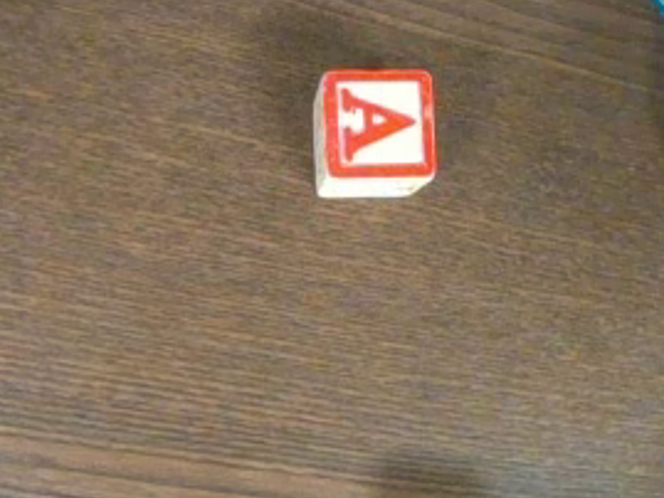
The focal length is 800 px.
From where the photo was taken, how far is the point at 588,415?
0.25m

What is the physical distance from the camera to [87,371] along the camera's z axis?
234 millimetres

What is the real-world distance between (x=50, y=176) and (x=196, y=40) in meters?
0.06

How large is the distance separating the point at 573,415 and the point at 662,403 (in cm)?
3.0

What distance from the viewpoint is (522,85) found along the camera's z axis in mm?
256

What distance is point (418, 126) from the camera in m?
0.22

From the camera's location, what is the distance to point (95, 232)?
23.8 centimetres

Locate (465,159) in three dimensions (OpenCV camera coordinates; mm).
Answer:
(42, -28, 252)

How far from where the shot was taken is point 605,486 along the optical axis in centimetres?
24.6

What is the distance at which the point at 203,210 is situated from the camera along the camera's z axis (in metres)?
0.24

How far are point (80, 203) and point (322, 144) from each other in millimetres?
74

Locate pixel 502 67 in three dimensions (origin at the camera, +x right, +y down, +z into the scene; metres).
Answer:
(0.054, -0.057, 0.256)

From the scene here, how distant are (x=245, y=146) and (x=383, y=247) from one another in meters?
0.05

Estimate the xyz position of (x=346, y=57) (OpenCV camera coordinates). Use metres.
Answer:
(0.005, -0.059, 0.251)

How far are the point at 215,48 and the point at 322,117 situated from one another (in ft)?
0.16

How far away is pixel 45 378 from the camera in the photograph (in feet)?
0.76

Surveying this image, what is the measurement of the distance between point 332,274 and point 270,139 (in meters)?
0.04

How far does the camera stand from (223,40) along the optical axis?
9.76 inches
